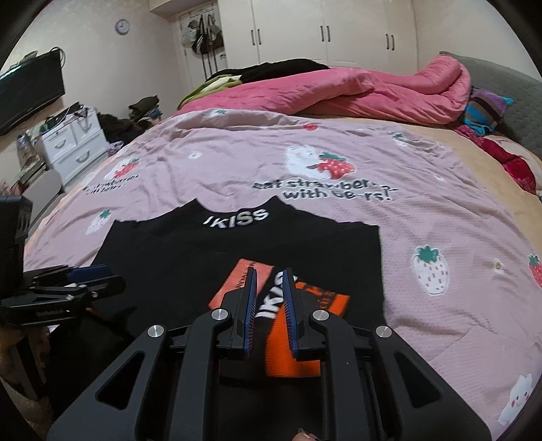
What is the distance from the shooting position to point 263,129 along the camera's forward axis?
589 millimetres

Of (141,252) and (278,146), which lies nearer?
(141,252)

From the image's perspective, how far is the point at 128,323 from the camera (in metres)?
0.159

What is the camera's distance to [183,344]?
0.209 ft

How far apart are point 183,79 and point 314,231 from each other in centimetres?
359.0

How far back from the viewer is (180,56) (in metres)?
2.276

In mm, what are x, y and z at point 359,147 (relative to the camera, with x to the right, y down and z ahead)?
(222, -185, 455)

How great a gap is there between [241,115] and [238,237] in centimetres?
50.2

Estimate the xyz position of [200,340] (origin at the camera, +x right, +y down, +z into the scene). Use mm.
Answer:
(-24, 40, 61)

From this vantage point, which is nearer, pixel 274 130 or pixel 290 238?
pixel 290 238

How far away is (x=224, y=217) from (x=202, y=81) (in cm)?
336.0

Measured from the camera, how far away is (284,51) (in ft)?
5.941

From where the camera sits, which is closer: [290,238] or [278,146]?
[290,238]

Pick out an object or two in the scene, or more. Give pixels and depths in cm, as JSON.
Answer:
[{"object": "orange cuff", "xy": [280, 351], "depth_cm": 14.2}, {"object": "pink strawberry-print bedspread", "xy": [440, 217], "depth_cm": 24.8}, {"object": "rumpled pink quilt", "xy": [373, 92], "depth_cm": 71.9}]

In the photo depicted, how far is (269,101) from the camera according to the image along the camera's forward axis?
655mm

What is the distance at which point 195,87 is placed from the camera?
105.76 inches

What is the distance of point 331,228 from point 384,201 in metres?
0.119

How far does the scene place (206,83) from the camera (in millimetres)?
1007
